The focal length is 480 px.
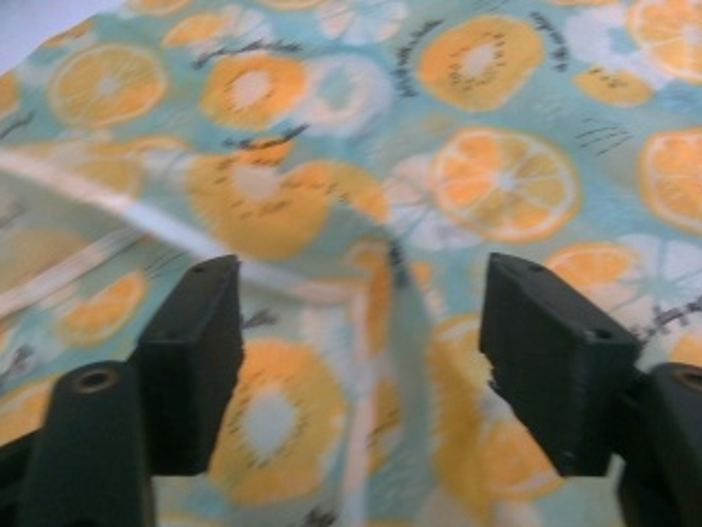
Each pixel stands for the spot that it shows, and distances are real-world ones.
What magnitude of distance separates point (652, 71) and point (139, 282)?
0.205m

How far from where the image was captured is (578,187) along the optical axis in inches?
6.69

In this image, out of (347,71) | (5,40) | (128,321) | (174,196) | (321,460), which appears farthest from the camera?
(5,40)

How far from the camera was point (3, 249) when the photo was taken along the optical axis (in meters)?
0.174

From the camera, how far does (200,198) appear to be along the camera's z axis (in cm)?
17.9

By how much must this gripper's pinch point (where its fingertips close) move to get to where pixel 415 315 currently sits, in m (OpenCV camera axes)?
(0.019, 0.010, 0.039)

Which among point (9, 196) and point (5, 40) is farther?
point (5, 40)

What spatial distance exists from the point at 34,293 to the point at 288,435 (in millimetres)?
106

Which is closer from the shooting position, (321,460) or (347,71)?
(321,460)

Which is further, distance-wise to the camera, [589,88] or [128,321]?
[589,88]

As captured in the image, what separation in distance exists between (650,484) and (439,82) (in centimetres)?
16.9

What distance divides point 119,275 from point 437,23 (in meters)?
0.172

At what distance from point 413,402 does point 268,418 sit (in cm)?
4.3

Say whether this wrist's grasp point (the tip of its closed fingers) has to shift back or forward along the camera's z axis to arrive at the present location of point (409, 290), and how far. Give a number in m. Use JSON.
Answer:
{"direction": "forward", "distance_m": 0.043}

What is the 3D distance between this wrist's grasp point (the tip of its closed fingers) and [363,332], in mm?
42

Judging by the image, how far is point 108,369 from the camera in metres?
0.066

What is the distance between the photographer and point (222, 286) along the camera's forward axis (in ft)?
0.280

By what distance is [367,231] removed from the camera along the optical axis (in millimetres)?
167

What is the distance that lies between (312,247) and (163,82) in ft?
0.372

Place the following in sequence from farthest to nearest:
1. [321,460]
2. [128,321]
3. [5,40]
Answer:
[5,40], [128,321], [321,460]

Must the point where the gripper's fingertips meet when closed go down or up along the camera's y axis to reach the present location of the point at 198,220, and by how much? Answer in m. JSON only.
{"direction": "up", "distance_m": 0.022}

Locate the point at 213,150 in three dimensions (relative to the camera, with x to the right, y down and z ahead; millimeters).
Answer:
(-56, -46, 191)

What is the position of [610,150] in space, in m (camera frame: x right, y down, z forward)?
(0.092, -0.040, 0.174)

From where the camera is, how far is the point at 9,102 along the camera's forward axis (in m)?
0.209

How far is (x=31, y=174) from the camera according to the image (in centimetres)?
16.8

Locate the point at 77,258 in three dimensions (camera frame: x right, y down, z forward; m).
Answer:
(-0.101, -0.002, 0.169)

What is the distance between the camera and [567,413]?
7.4 cm
